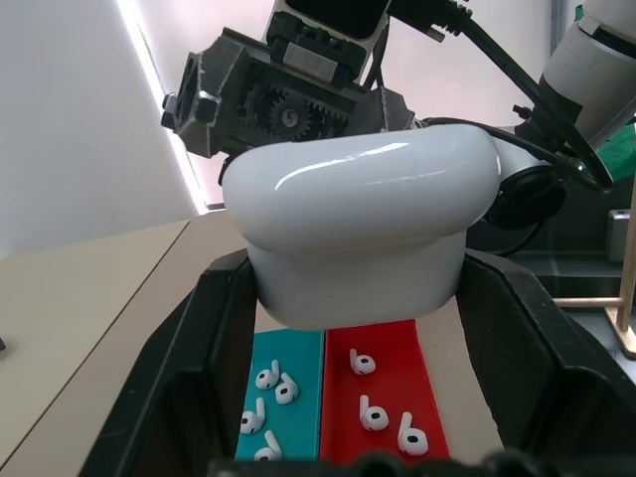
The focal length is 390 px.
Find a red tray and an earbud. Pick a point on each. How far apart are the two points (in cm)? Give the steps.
Red tray: at (345, 441), depth ~ 24.9 cm
Earbud: at (374, 419), depth ~ 25.2 cm
Difference in the image plane ~ 2.3 cm
Depth difference = 25.2 - 24.9 = 0.3 cm
Straight-line distance = sqrt(difference in the image plane**2 + depth difference**2) = sqrt(2.3**2 + 0.3**2) = 2.3 cm
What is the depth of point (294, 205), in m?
0.069
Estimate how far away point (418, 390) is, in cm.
27.4
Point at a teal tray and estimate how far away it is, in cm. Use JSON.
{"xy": [292, 421], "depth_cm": 27.4}
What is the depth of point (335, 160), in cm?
7.0
